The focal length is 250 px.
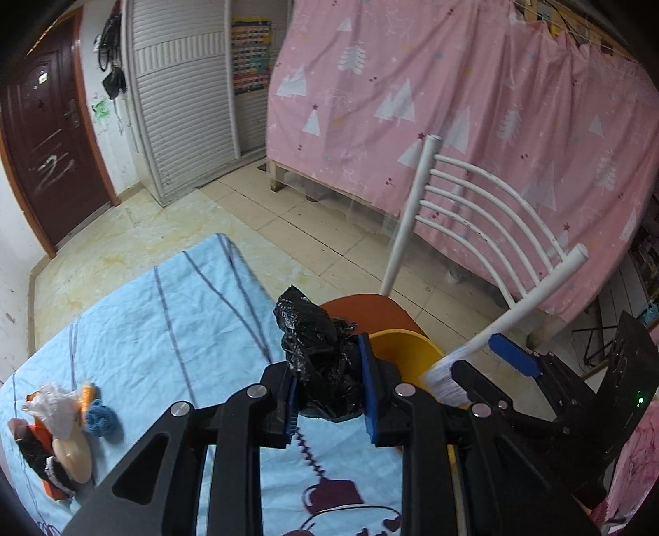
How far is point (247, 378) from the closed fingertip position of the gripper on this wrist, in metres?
0.119

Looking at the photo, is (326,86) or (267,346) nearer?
(267,346)

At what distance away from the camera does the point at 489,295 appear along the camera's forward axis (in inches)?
47.95

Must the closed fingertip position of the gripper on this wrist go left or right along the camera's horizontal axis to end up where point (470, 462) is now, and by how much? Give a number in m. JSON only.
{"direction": "right", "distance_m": 0.040}

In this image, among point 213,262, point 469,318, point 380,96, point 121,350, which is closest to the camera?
point 121,350

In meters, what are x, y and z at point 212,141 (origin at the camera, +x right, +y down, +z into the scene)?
(-0.908, -1.075, 1.573)

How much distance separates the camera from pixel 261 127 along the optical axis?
73.95 inches

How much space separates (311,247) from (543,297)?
1.184 metres

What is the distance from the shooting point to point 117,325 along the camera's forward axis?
0.704 feet

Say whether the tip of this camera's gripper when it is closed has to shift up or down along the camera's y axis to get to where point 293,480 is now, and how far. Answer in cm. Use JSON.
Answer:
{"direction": "down", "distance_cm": 12.3}

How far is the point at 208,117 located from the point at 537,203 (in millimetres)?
2075

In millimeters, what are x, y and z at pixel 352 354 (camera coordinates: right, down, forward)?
(9, 30, 99)

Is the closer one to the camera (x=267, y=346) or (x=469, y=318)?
(x=267, y=346)

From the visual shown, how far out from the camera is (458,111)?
77.6cm

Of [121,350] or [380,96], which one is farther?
[380,96]

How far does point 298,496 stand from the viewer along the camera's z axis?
0.145m

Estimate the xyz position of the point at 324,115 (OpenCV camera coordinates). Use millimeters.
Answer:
(-35, -856, 1107)

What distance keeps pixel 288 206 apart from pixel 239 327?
1482mm

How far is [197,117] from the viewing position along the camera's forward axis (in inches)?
52.63

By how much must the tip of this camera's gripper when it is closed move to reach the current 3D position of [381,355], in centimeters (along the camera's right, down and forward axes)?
(8.6, 9.2, 28.5)

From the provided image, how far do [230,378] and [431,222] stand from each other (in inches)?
18.41

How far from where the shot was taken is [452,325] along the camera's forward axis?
112.6 cm

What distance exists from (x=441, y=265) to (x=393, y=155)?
0.632 m

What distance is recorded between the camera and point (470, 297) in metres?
1.233

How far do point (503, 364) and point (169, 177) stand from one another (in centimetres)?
241.9

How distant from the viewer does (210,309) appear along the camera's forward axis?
24.4 cm

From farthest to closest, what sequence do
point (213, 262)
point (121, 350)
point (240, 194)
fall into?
point (240, 194) > point (213, 262) > point (121, 350)
